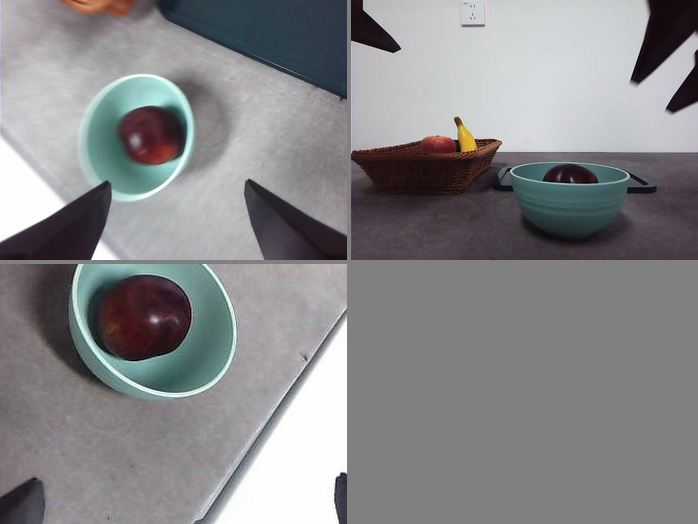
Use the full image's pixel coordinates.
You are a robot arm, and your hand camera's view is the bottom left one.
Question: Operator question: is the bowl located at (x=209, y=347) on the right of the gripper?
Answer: yes

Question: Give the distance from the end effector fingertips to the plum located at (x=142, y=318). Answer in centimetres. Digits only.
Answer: 20.2

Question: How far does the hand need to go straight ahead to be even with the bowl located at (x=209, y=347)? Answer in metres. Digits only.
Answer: 0.238

